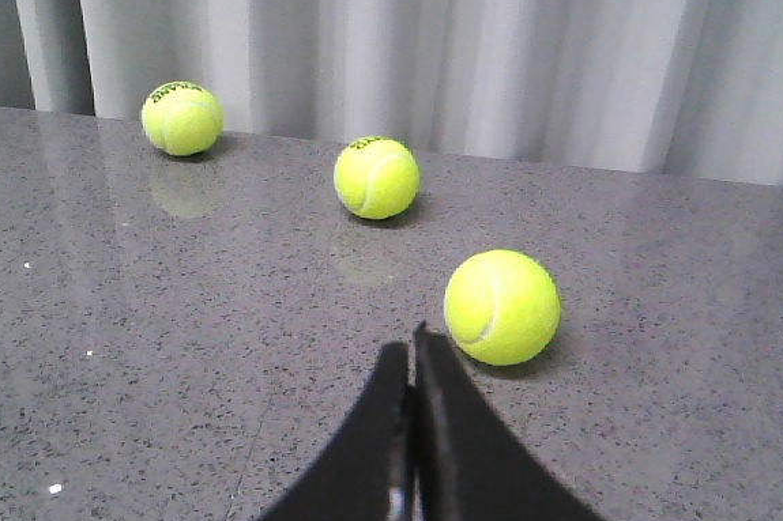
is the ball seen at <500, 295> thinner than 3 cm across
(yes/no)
No.
